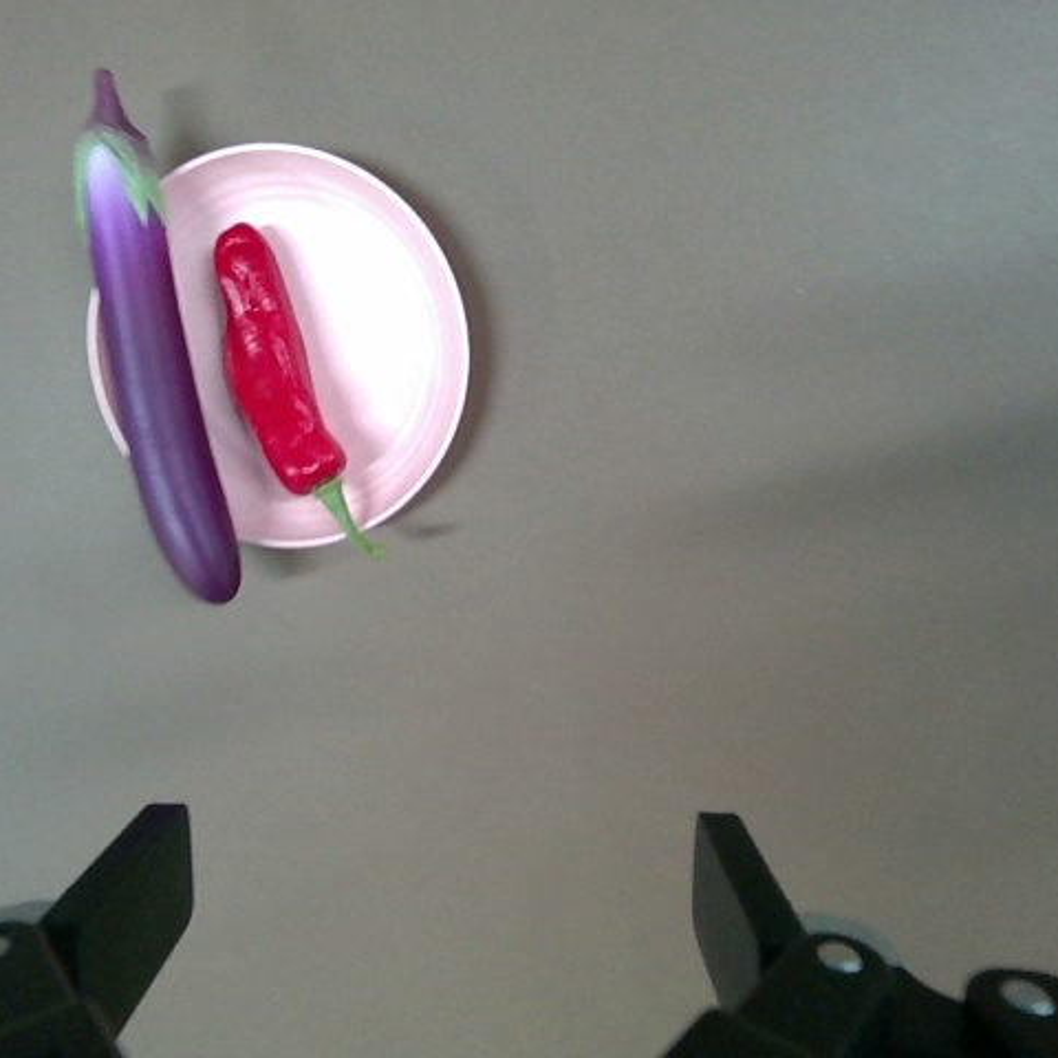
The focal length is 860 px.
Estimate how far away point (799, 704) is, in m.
0.46
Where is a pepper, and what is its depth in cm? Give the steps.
Position in the image: (267, 364)
Edge pixels: (242, 414), (313, 388)
Span in the image = √((313 − 242)² + (414 − 388)²) = 76 px
Physical span ≈ 3.7 cm
Depth = focal length × physical span ÷ span in the image = 860 × 3.7 ÷ 76 = 41.9 cm
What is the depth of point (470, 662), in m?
0.48
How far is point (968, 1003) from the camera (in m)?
0.10
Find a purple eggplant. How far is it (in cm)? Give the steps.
Position in the image: (117, 177)
Edge pixels: (95, 94), (202, 599)
Span in the image = √((202 − 95)² + (599 − 94)²) = 516 px
Physical span ≈ 23.9 cm
Depth = focal length × physical span ÷ span in the image = 860 × 23.9 ÷ 516 = 39.8 cm
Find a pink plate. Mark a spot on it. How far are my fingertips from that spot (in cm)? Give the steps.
Where the fingertips would meet: at (444, 861), depth ≈ 16.4 cm
Pink plate: at (366, 270), depth ≈ 43.2 cm
Ahead = object depth − fingertip depth = 43.2 − 16.4 = 26.8 cm
Right of the fingertips ≈ -5.6 cm
Down from the fingertips ≈ -19.8 cm
Total distance = √(ahead² + right² + down²) = √(26.8² + (-5.6)² + (-19.8)²) = 33.8 cm
